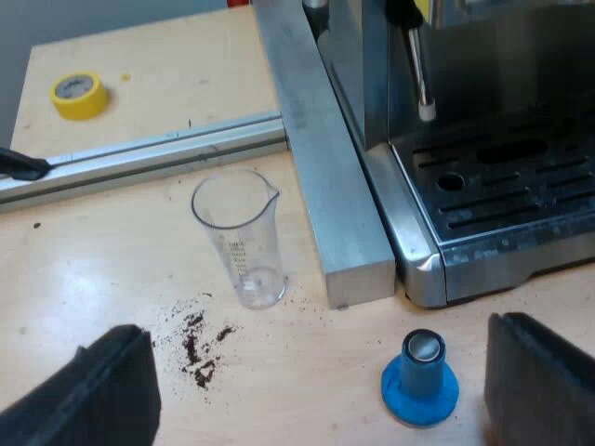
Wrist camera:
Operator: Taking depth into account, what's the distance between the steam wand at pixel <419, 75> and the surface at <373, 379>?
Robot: 22 cm.
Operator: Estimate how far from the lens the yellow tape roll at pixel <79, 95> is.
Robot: 59 cm.
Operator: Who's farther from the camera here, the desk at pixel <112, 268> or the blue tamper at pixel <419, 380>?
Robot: The desk.
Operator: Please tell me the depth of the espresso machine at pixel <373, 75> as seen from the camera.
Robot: 41 cm.
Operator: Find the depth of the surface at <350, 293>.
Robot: 41 cm.
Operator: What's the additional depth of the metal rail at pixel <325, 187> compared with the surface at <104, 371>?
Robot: 34 cm.
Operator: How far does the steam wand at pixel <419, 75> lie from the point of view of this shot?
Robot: 41 cm.
